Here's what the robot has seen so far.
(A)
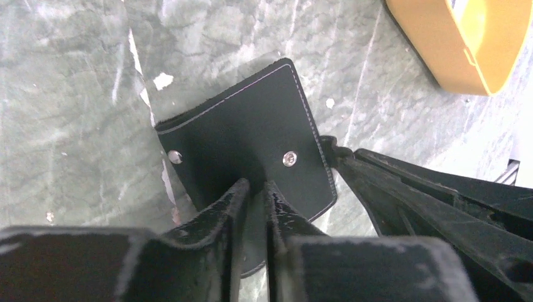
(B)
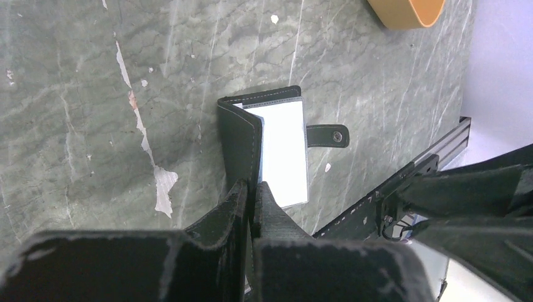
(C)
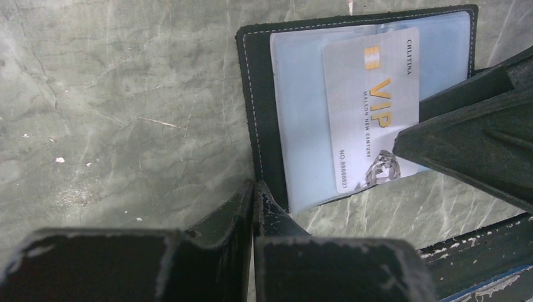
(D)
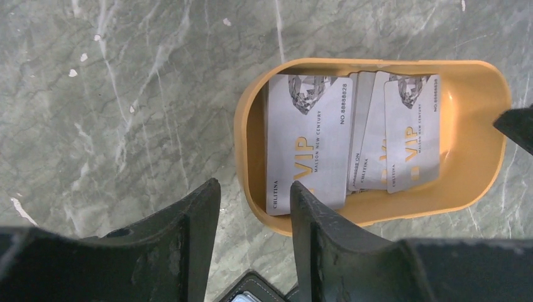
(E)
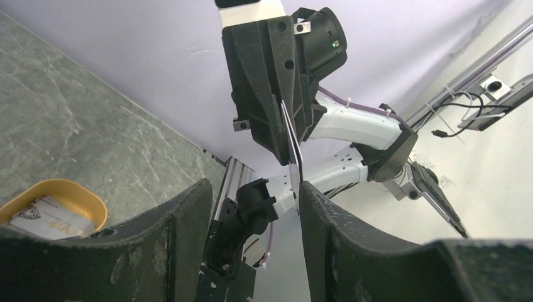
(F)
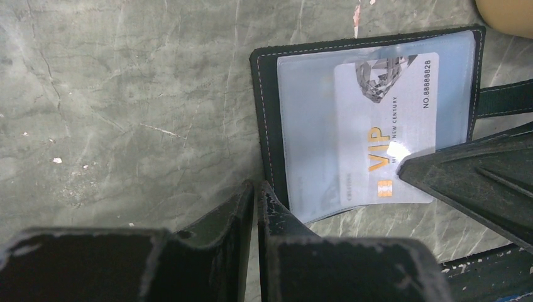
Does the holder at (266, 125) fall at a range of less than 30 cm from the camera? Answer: yep
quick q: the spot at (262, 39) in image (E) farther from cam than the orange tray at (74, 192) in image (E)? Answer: nope
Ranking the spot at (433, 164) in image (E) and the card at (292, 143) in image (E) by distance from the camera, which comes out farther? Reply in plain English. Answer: Of the two, the spot at (433, 164) in image (E) and the card at (292, 143) in image (E), the farther is the spot at (433, 164) in image (E).
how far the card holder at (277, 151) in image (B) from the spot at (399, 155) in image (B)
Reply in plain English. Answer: The estimated distance from the spot at (399, 155) in image (B) to the card holder at (277, 151) in image (B) is 26.8 cm.
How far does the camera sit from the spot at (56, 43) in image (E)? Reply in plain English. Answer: The z-distance from the camera to the spot at (56, 43) in image (E) is 68.3 cm.
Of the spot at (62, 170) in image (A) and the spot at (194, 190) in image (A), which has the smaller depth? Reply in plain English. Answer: Of the spot at (62, 170) in image (A) and the spot at (194, 190) in image (A), nearest the camera position is the spot at (62, 170) in image (A).
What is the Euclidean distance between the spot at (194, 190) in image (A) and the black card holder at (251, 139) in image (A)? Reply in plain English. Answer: The vector from the spot at (194, 190) in image (A) to the black card holder at (251, 139) in image (A) has a length of 3.8 cm.
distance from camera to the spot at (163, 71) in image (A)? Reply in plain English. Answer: The depth of the spot at (163, 71) in image (A) is 12.2 cm.
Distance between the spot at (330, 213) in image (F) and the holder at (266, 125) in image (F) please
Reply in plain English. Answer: The direct distance between the spot at (330, 213) in image (F) and the holder at (266, 125) in image (F) works out to 7.1 cm.
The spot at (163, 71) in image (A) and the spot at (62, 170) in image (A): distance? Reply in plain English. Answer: Straight-line distance, the spot at (163, 71) in image (A) to the spot at (62, 170) in image (A): 5.8 cm.
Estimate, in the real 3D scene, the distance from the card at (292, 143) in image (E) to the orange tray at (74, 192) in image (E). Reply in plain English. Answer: The real-world distance between the card at (292, 143) in image (E) and the orange tray at (74, 192) in image (E) is approximately 37.8 cm.
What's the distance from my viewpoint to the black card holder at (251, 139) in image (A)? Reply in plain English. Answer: The photo places the black card holder at (251, 139) in image (A) at a depth of 14.1 cm.
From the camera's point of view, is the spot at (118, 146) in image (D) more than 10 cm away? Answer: yep
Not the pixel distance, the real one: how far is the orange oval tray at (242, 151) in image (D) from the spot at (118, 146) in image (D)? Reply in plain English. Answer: The orange oval tray at (242, 151) in image (D) and the spot at (118, 146) in image (D) are 8.0 cm apart.
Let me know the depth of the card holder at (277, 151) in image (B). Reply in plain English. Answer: As far as I can tell, the card holder at (277, 151) in image (B) is 21.9 cm from the camera.
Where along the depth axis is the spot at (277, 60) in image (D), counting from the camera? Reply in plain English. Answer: From where the picture was taken, the spot at (277, 60) in image (D) is about 18.0 cm away.
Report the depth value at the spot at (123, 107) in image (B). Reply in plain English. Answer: The spot at (123, 107) in image (B) is at a depth of 15.7 cm.
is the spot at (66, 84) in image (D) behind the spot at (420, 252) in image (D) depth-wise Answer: yep
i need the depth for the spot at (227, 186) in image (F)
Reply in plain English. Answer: Relative to the camera, the spot at (227, 186) in image (F) sits at a depth of 14.8 cm.
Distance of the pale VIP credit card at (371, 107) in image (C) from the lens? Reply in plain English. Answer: From the lens, the pale VIP credit card at (371, 107) in image (C) is about 15.0 cm away.
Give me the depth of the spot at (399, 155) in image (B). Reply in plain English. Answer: The spot at (399, 155) in image (B) is at a depth of 40.6 cm.
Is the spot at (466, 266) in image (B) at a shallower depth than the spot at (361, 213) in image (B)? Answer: yep
